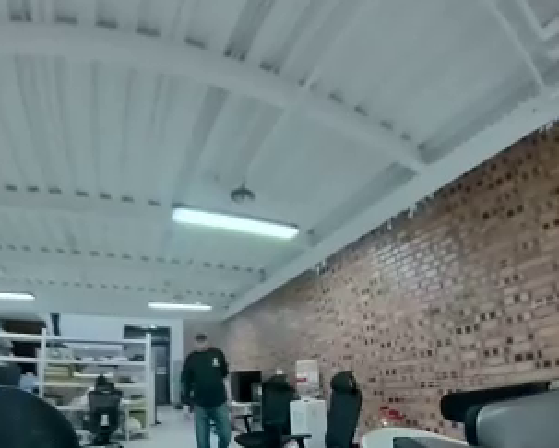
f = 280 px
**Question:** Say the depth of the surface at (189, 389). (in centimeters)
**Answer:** ~252.8cm

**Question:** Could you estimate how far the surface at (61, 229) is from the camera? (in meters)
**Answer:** ~3.097m

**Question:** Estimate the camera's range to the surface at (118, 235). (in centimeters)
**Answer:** ~343.4cm

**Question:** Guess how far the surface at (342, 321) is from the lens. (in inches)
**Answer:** ~112.9in

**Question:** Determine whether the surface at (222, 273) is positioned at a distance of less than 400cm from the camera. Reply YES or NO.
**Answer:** NO

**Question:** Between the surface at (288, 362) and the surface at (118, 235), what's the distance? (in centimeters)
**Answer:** ~292.7cm

